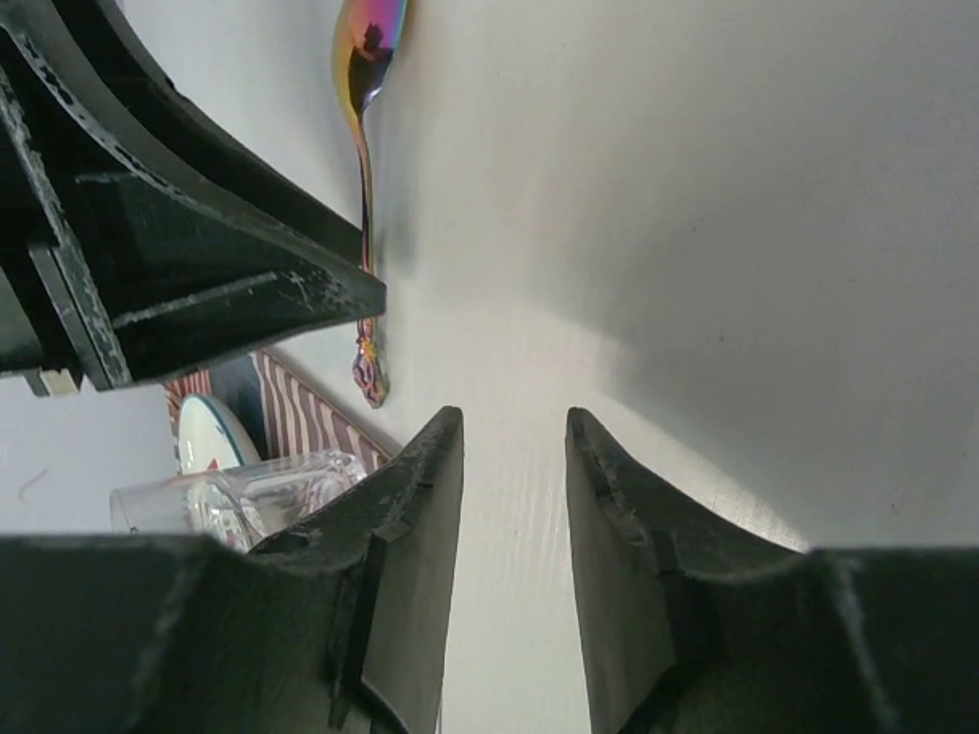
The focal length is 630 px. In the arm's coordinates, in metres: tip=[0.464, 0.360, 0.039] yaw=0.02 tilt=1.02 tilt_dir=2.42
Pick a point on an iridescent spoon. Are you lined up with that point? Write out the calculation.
Iridescent spoon: pixel (371, 21)
Going straight down, the gripper lands at: (586, 394)
Offset right in the image ≈ -0.088 m
Offset up in the image ≈ 0.101 m
Image right, in the arm's axes = (cos(yaw), sin(yaw)) = (cos(0.02), sin(0.02)) = (1.000, 0.020)
Image up, in the arm's axes = (-sin(yaw), cos(yaw)) = (-0.020, 1.000)
Move = offset right × image right + offset up × image up = -0.088 × (1.000, 0.020) + 0.101 × (-0.020, 1.000) = (-0.090, 0.099) m
New position = tip + move = (0.464, 0.360) + (-0.090, 0.099) = (0.374, 0.459) m
Length of the move = √((-0.090)² + 0.099²) = 0.134 m
Lined up (within 0.02 m)? 0.134 ≥ 0.02, so no
